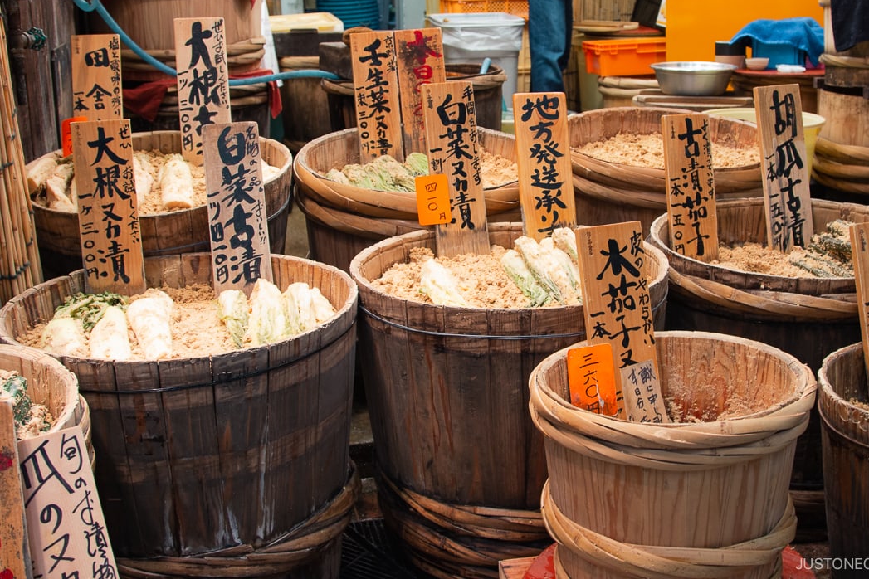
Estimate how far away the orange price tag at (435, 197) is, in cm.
358.2
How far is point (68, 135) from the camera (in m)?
3.96
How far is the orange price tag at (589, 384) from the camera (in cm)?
258.0
